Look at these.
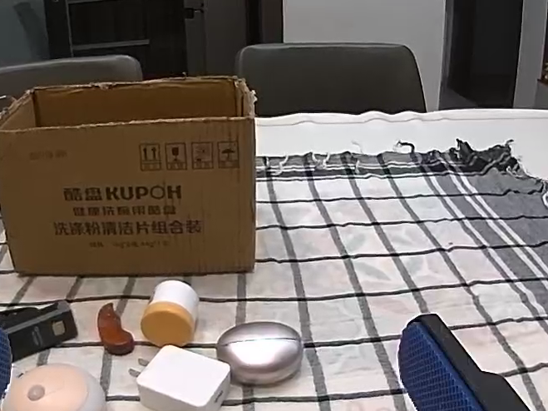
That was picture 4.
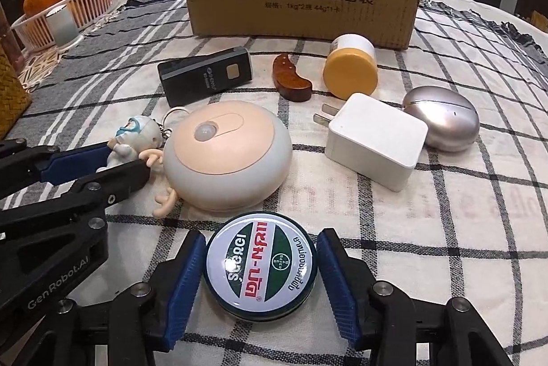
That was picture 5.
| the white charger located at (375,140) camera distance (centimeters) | 14.0 |
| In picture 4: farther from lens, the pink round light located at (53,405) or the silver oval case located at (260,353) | silver oval case |
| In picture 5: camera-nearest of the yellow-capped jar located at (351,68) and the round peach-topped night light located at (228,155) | round peach-topped night light |
